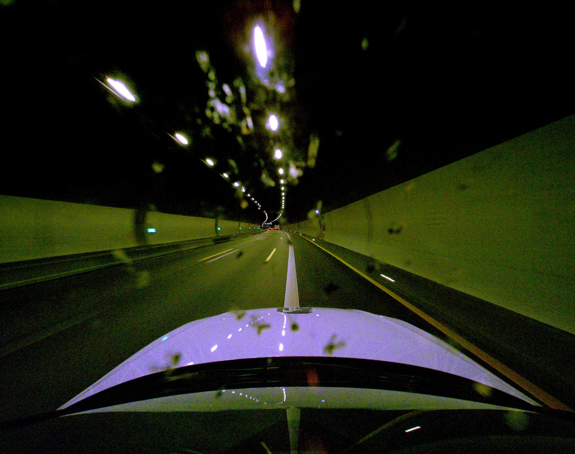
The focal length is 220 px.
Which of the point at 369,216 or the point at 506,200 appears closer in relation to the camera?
the point at 506,200

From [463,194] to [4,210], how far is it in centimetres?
1740

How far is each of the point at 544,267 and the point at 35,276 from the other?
11.7 meters

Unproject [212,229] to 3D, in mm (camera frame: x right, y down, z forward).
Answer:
(-13183, 566, 36052)

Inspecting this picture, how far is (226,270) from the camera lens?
789cm

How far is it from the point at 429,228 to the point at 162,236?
22447 mm

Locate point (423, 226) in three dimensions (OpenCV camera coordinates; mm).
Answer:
(4077, 35, 6626)

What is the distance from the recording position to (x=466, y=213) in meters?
5.00

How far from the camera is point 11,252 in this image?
31.9 ft

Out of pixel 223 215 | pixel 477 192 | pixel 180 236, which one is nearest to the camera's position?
pixel 477 192

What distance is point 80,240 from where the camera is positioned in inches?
510

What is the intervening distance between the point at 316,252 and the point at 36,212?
48.2ft

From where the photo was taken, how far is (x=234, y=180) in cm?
2798

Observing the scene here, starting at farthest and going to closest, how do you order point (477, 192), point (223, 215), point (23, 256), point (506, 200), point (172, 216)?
1. point (223, 215)
2. point (172, 216)
3. point (23, 256)
4. point (477, 192)
5. point (506, 200)

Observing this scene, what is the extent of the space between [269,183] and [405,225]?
25376 mm

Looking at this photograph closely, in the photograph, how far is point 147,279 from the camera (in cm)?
651

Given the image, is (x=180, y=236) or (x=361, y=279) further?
(x=180, y=236)

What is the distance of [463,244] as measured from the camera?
507 cm

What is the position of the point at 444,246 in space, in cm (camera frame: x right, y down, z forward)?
(407, 54, 572)

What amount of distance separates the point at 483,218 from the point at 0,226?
1761 centimetres

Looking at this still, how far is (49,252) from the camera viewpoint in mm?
11165

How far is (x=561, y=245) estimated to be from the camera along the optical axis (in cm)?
325

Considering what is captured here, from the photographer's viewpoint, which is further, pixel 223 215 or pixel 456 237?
pixel 223 215
